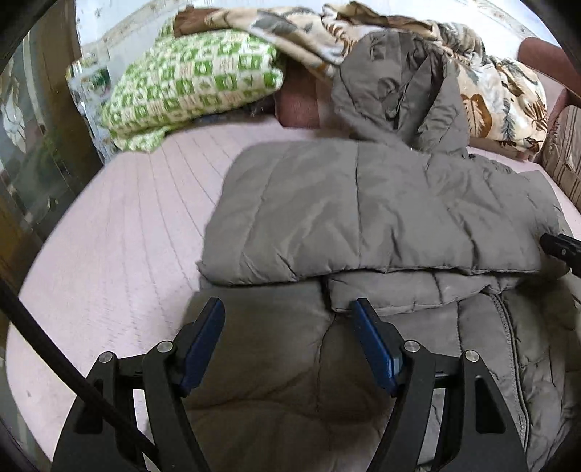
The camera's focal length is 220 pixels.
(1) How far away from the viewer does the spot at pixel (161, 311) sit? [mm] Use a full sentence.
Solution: Looking through the camera, the spot at pixel (161, 311) is about 170 millimeters away.
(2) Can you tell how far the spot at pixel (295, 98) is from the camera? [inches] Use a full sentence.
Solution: The camera sees the spot at pixel (295, 98) at a depth of 16.7 inches.
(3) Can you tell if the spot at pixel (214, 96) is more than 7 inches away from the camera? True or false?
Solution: true
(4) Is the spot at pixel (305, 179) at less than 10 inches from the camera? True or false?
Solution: true
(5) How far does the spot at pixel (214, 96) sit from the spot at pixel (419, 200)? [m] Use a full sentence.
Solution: The segment joining the spot at pixel (419, 200) and the spot at pixel (214, 96) has a length of 0.425 meters.
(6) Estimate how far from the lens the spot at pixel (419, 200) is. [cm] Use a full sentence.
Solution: In this image, the depth of the spot at pixel (419, 200) is roughly 13.1 centimeters.
